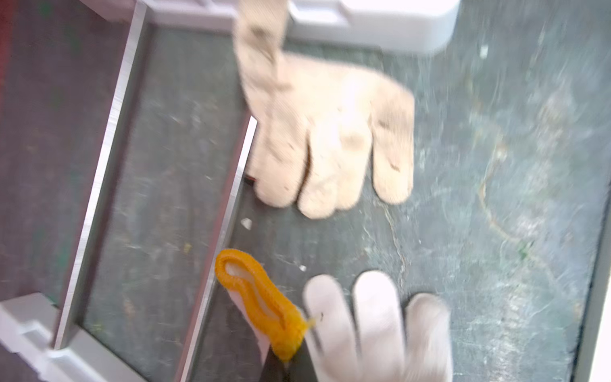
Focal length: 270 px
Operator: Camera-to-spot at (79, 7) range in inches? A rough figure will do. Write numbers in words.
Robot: Fourteen inches
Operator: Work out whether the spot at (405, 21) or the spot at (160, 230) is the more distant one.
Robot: The spot at (160, 230)
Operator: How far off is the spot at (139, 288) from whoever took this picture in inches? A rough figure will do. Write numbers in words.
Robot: Eleven inches
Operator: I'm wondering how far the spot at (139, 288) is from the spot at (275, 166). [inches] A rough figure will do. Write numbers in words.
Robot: Eight inches
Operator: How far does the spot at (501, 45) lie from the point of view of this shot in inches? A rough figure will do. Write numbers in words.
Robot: Eight inches
